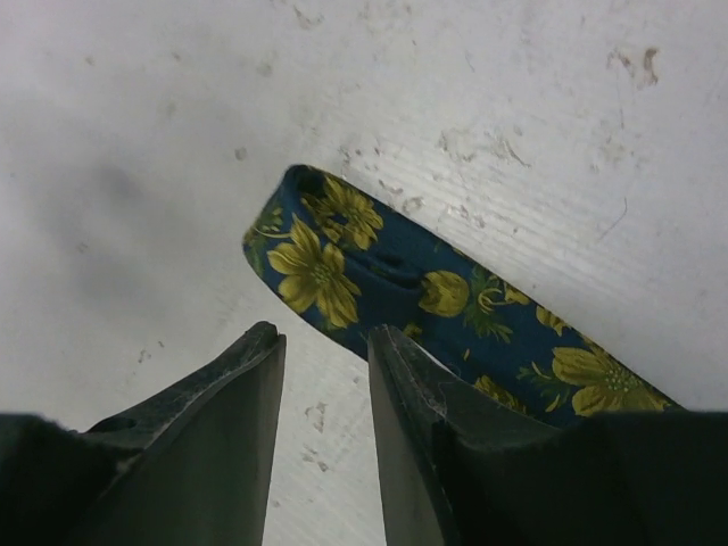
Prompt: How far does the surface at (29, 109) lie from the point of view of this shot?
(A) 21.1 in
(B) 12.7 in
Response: B

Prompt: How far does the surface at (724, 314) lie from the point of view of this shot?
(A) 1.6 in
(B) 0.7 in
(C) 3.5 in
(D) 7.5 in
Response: D

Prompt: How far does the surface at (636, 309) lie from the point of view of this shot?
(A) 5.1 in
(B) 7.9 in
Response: B

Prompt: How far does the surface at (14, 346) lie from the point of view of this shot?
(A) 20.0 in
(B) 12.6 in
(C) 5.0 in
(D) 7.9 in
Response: B

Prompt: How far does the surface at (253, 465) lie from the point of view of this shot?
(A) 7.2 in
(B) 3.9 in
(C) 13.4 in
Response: B

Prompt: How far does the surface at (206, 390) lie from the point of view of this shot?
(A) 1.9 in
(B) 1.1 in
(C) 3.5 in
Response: C

